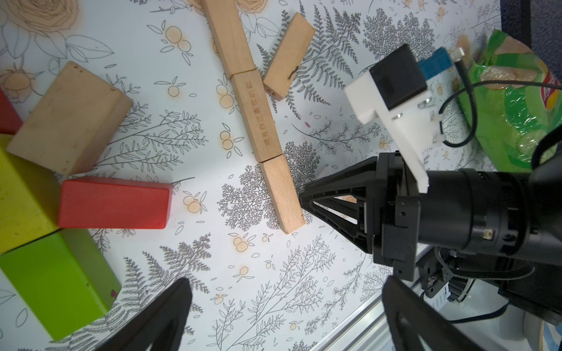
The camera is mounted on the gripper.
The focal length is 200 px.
1. The gripper needs to line up with the red block at pixel <100, 202>; what side-to-side move does that take (m)? Roughly is fine.
0.12 metres left.
2. Move the jaws to point at the green crisp packet: how far each way (m)? Roughly is fine.
0.32 metres right, then 0.05 metres up.
3. Left/right offset of the green block at pixel <59, 272> with respect to the end effector (m)? Roughly is fine.
0.14 metres left.
